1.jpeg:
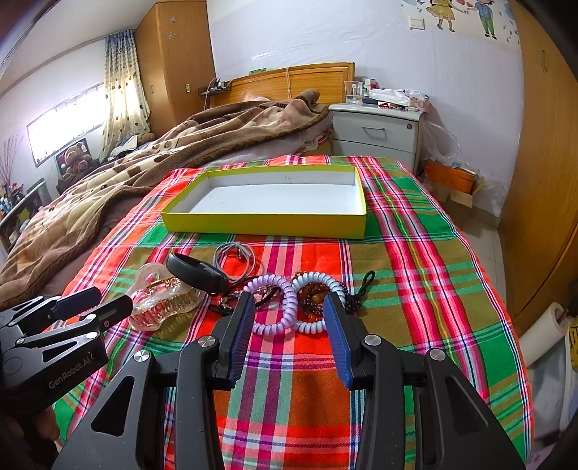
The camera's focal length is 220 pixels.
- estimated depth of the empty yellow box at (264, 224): 25.8 centimetres.
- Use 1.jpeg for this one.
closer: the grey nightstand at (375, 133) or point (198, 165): Point (198, 165).
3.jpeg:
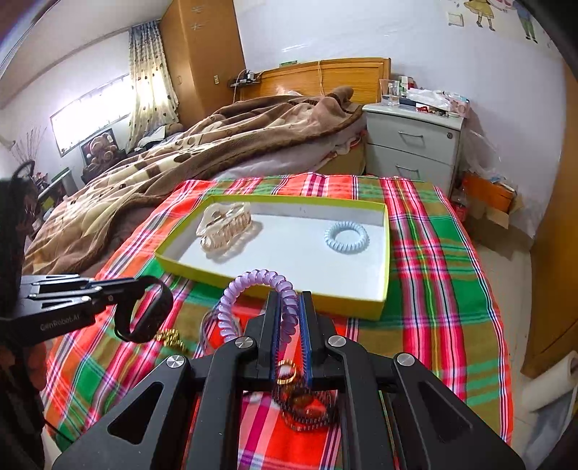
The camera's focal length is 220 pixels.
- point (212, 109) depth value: 168.9 centimetres.
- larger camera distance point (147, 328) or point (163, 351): Point (163, 351).
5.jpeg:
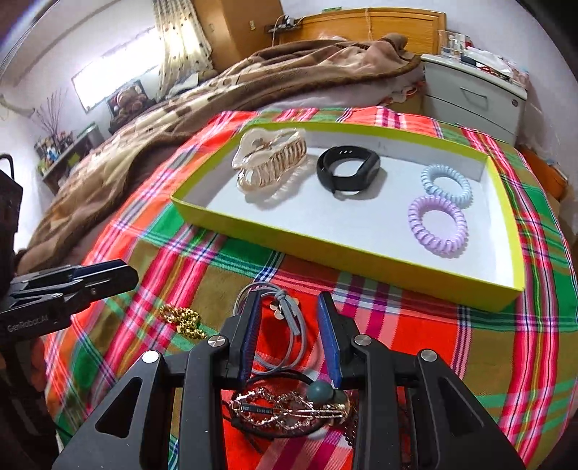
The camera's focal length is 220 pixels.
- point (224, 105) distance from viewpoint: 45.6 centimetres.
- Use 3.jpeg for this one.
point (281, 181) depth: 41.7 centimetres.
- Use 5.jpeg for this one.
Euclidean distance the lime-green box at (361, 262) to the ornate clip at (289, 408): 9.0 centimetres.
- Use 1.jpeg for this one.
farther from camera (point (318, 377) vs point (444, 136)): Point (444, 136).
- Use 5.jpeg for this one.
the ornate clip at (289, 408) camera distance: 9.5 centimetres.
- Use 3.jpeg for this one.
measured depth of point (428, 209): 29.5 centimetres.
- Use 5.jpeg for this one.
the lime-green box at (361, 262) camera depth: 11.8 centimetres.
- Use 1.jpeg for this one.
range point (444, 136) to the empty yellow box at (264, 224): 116.5 centimetres.
